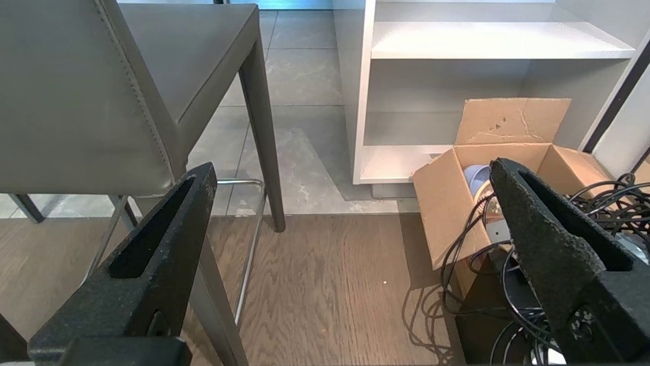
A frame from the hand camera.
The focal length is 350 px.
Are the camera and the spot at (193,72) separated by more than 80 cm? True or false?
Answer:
False.
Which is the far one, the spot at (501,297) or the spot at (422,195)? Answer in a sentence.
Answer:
It's the spot at (422,195).
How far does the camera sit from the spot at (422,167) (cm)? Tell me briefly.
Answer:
About 88.3 cm from the camera.
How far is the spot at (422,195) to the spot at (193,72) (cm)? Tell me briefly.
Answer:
Roughly 60.1 cm in a straight line.
